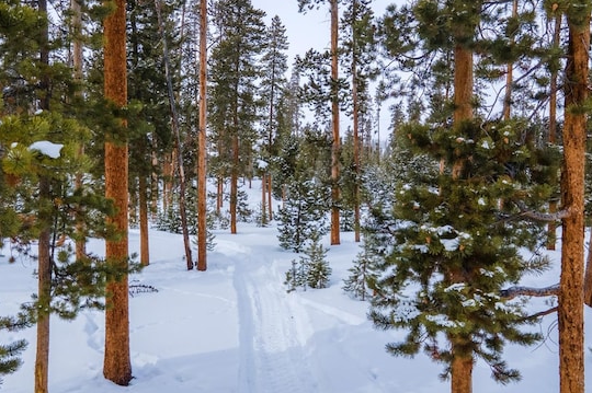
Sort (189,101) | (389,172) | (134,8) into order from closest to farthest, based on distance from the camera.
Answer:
(134,8)
(189,101)
(389,172)

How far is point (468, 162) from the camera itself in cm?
436

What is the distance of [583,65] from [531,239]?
204 cm

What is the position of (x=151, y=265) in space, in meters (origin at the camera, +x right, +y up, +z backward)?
(-5.40, -2.57, -13.26)

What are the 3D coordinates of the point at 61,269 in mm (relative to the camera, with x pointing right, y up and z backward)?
(-2674, -836, -4001)

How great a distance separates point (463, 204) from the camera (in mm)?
4081

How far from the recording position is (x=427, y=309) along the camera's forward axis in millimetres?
4152

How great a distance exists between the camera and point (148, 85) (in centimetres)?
1258

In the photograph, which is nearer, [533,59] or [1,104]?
[1,104]

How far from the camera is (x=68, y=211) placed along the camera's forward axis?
12.9 feet

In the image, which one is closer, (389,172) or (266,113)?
(266,113)

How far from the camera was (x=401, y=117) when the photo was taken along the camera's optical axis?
22.7 ft

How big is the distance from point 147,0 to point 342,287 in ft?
38.1

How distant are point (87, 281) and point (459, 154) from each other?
4.53 meters

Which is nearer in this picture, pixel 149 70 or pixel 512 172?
pixel 512 172

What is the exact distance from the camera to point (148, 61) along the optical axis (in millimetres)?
11591

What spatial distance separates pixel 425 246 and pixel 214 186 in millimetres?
41876

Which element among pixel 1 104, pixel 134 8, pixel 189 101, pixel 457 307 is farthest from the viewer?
pixel 189 101

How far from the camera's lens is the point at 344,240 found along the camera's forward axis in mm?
18530

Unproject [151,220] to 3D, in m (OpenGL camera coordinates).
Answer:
(-12.70, -2.10, -31.09)

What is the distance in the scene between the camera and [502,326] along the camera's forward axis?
4.02 metres

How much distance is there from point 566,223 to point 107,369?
6.65 metres

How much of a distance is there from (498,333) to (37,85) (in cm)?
586
